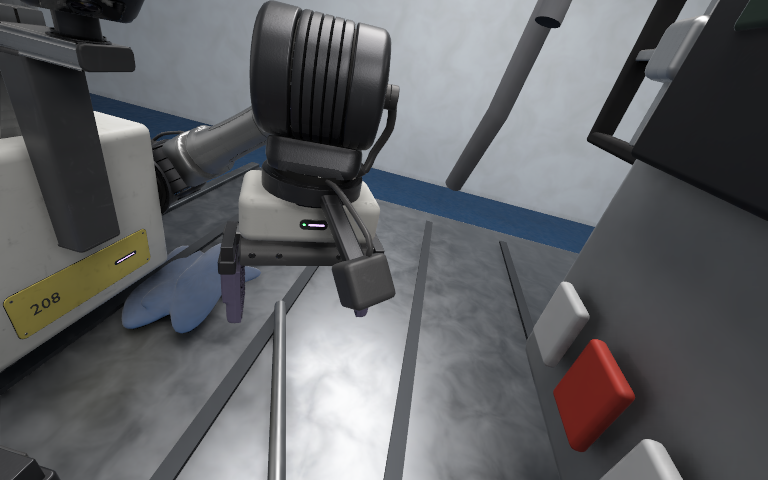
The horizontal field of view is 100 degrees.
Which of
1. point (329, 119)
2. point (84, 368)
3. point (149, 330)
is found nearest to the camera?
point (329, 119)

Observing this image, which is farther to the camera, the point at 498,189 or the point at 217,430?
the point at 498,189

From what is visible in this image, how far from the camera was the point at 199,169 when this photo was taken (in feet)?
1.958

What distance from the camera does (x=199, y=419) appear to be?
17.46 inches

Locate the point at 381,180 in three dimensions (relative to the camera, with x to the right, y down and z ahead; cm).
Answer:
(-3.1, -73.8, 401.3)

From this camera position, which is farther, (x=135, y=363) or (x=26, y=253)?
(x=135, y=363)

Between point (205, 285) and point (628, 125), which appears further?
point (628, 125)

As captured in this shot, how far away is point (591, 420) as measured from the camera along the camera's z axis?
260mm

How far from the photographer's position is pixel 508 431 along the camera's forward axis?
0.533 metres

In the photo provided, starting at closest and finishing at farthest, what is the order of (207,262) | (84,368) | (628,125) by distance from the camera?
(84,368) → (207,262) → (628,125)

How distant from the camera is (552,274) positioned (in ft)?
3.387

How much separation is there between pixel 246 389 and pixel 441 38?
400.7cm

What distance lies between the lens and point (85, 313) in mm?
502

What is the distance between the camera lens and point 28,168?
1.241ft

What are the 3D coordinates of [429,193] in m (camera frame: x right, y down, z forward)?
(0.558, -0.571, 3.972)

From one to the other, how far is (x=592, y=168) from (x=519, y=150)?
88.6 cm

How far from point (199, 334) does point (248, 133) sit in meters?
0.358

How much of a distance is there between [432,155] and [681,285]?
408.5 centimetres

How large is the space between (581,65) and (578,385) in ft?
13.776

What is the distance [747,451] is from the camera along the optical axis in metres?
0.177

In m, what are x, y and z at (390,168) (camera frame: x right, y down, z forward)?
(0.087, -0.957, 4.331)

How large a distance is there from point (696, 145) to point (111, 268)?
737 millimetres

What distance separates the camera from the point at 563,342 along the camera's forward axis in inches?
13.20
